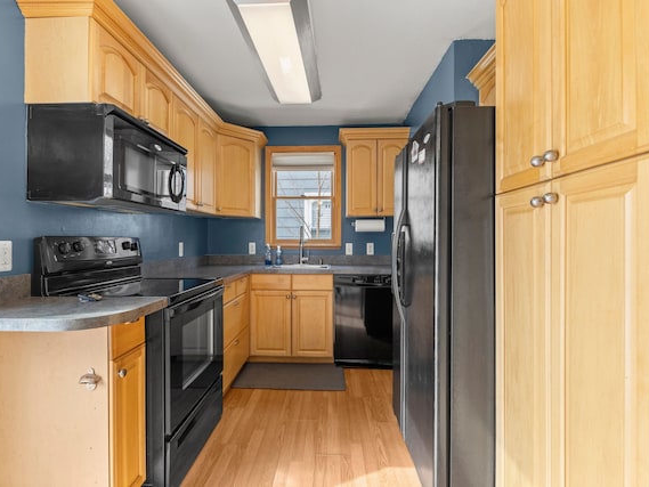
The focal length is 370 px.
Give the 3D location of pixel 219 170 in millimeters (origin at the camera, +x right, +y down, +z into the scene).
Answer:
(-997, -693, 3519)

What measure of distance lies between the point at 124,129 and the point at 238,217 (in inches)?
83.1

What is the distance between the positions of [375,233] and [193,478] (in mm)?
2880

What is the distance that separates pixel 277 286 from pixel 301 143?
5.48 feet

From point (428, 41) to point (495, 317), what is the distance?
191 cm

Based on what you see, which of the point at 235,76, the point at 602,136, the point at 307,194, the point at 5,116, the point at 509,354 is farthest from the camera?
the point at 307,194

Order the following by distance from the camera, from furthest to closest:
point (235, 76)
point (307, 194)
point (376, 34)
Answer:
1. point (307, 194)
2. point (235, 76)
3. point (376, 34)

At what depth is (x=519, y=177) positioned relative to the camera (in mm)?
1160

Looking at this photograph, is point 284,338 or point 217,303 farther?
point 284,338

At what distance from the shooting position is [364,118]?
12.8ft

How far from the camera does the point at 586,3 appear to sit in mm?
867

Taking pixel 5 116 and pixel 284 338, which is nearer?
pixel 5 116

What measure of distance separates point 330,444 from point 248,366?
4.80ft

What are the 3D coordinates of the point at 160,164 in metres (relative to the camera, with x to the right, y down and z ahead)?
(-0.90, -0.43, 2.02)

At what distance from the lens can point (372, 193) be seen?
385 cm

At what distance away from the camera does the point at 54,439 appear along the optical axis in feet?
4.17

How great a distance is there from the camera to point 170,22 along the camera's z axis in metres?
2.14

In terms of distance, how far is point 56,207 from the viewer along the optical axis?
5.79ft

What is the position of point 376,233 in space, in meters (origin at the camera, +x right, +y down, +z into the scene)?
(0.57, -0.11, 4.11)

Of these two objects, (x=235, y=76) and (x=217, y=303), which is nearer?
(x=217, y=303)

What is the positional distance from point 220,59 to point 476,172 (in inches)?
82.2

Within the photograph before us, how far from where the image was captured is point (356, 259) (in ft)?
13.6

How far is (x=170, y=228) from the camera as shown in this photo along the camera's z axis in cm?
310
